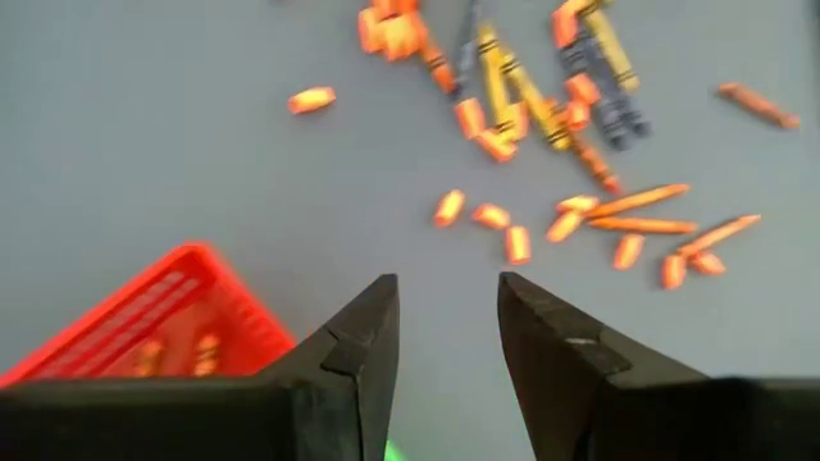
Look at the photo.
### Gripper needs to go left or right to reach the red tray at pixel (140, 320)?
left

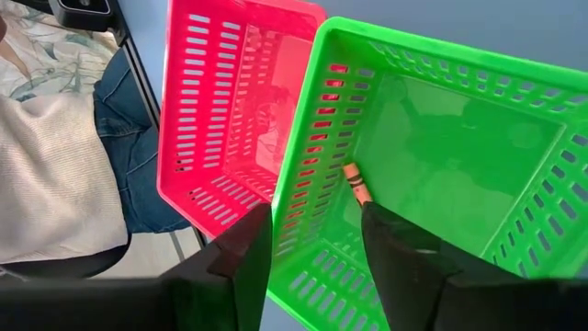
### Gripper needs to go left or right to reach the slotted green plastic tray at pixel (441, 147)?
right

